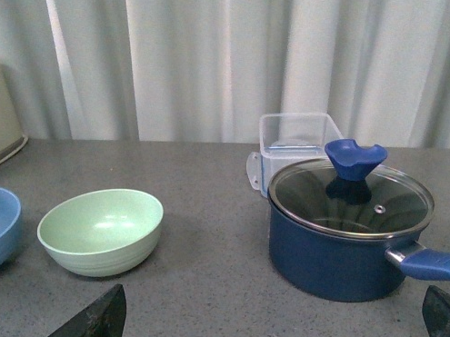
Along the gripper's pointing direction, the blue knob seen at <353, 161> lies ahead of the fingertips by 256 millimetres.
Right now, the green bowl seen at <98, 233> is 400 millimetres from the gripper tips.
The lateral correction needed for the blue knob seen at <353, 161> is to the right.
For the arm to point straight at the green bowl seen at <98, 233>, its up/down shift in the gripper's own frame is 181 millimetres down.
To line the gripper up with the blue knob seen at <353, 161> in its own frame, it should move 104 millimetres right and 63 millimetres down.
